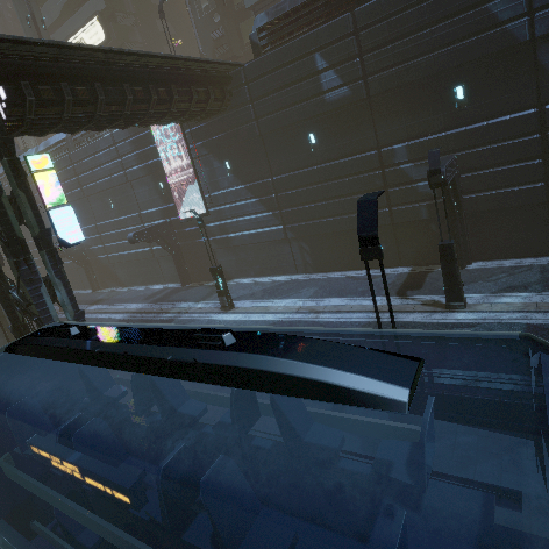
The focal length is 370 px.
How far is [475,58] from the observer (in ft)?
48.1

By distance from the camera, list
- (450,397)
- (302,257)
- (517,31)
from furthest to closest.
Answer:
1. (302,257)
2. (517,31)
3. (450,397)

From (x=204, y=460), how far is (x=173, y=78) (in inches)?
638

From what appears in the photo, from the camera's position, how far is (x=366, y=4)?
15.6 m

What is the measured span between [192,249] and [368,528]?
23.6m

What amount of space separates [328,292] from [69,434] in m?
14.9

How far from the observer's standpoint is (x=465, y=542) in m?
3.44

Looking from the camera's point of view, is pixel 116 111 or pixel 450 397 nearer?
pixel 450 397

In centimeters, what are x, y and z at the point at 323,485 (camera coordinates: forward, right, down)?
(420, 52, 229)

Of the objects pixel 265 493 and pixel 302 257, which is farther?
pixel 302 257

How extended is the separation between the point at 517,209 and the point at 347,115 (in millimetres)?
8381

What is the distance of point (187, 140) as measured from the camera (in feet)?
74.2

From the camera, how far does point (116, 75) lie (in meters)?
13.6

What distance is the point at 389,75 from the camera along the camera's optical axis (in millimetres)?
16194

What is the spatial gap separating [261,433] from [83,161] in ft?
88.9

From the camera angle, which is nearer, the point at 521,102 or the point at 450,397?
the point at 450,397

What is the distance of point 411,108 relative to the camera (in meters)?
16.5

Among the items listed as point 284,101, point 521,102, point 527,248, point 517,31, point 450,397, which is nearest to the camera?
point 450,397

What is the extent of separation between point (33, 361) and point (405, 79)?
16.9 meters

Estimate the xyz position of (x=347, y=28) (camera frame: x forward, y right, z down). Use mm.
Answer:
(16239, 3132, -10863)

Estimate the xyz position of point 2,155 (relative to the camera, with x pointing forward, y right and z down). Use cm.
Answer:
(1065, -833, -366)

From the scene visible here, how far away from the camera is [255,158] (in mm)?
21095

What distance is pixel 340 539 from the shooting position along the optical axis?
3.71 meters
